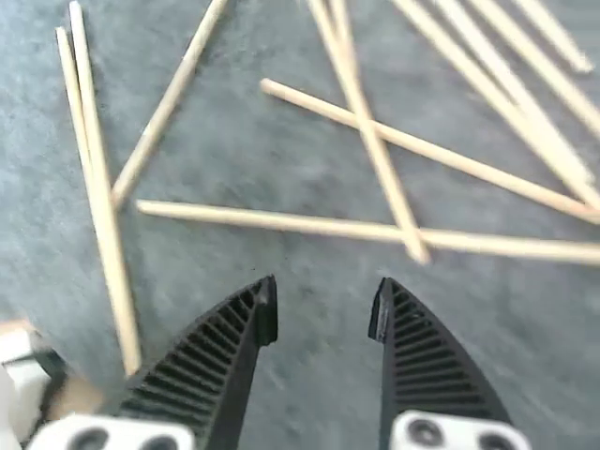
**Question:** camera-to-point (142,187) minus camera-to-point (356,358), in m? No need to be exact. Leave out the unit.
**Answer:** 0.03

**Question:** camera-to-point (87,160) minus camera-to-point (409,227), in m? No need to be exact. Leave out the unit.
**Answer:** 0.03

**Question:** camera-to-point (130,70) minus camera-to-point (579,206), in m? No need to be exact. Leave out the unit.
**Answer:** 0.04

**Question:** camera-to-grey tabletop at (235,159) minus camera-to-point (468,326), in m? No need to be exact. Leave out the unit.
**Answer:** 0.03

**Question:** Can you measure point (579,206) to the grey tabletop at (235,159), in m? No need to be exact. Leave out the unit.
**Answer:** 0.14

**Question:** I want to know how far point (87,160) is from point (409,227). I need it in m. No need to be exact. Leave out the unit.
**Answer:** 0.15

